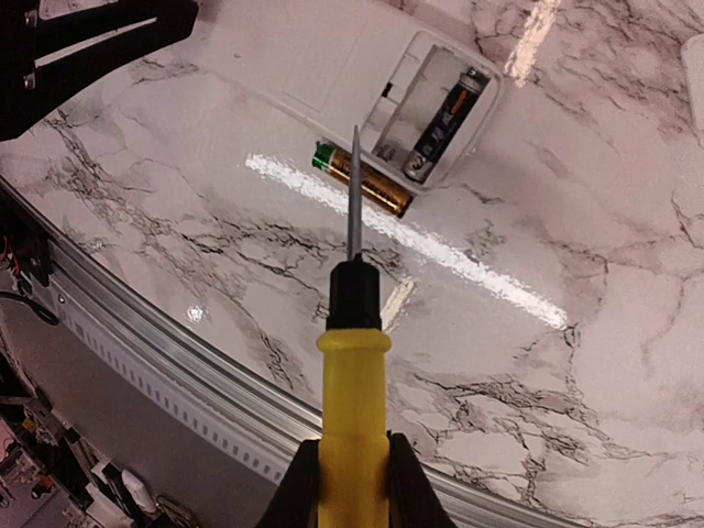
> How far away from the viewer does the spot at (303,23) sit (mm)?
Roughly 115 millimeters from the viewpoint.
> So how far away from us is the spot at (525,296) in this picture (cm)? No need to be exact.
I'd say 15 centimeters.
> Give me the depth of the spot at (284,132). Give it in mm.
I'd estimate 156 millimeters.
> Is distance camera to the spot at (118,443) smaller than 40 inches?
yes
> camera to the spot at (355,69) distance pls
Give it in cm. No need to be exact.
Its depth is about 12 centimeters.
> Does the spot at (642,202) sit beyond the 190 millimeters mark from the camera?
no
